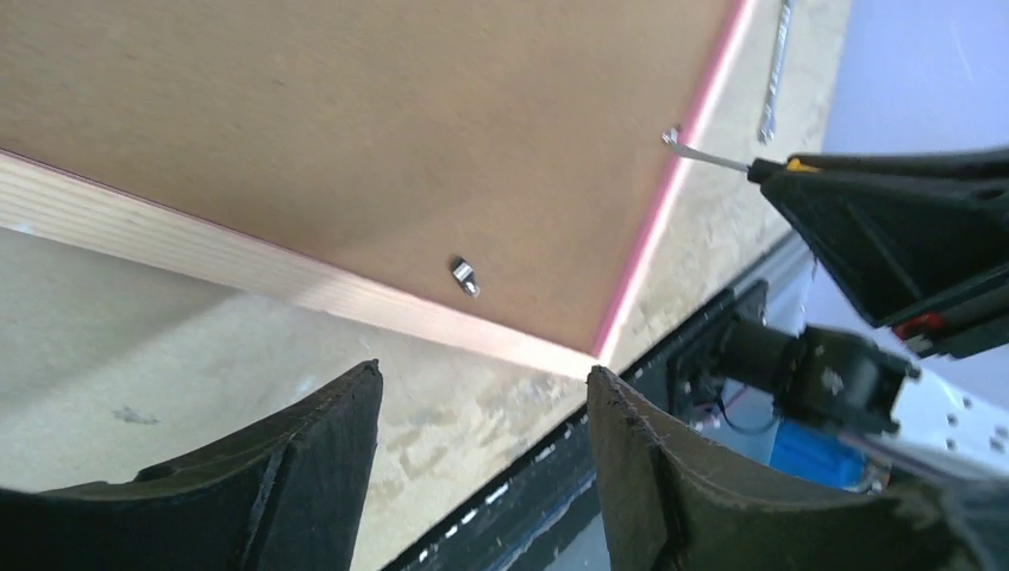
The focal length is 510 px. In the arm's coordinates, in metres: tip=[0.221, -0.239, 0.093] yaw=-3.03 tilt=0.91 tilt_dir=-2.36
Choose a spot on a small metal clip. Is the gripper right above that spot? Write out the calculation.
Small metal clip: pixel (464, 276)
Where the gripper would land: (363, 312)
Gap right in the picture ≈ 0.050 m
Gap up in the picture ≈ 0.004 m
Picture right, in the arm's axes = (cos(yaw), sin(yaw)) = (cos(-3.03), sin(-3.03)) = (-0.994, -0.111)
Picture up, in the arm's axes = (-sin(yaw), cos(yaw)) = (0.111, -0.994)
Move = gap right * picture right + gap up * picture up = 0.050 * (-0.994, -0.111) + 0.004 * (0.111, -0.994) = (-0.049, -0.010) m
Target = tip + move = (0.221, -0.239) + (-0.049, -0.010) = (0.172, -0.249) m
Distance to move = sqrt((-0.049)^2 + (-0.010)^2) = 0.050 m
Lined up (within 0.02 m)? 0.050 >= 0.02, so no
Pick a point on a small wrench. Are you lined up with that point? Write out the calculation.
Small wrench: pixel (765, 136)
Where the gripper would land: (363, 312)
Gap right in the picture ≈ 0.403 m
Gap up in the picture ≈ 0.057 m
Picture right, in the arm's axes = (cos(yaw), sin(yaw)) = (cos(-3.03), sin(-3.03)) = (-0.994, -0.111)
Picture up, in the arm's axes = (-sin(yaw), cos(yaw)) = (0.111, -0.994)
Move = gap right * picture right + gap up * picture up = 0.403 * (-0.994, -0.111) + 0.057 * (0.111, -0.994) = (-0.394, -0.101) m
Target = tip + move = (0.221, -0.239) + (-0.394, -0.101) = (-0.173, -0.340) m
Distance to move = sqrt((-0.394)^2 + (-0.101)^2) = 0.407 m
Lined up (within 0.02 m)? 0.407 >= 0.02, so no
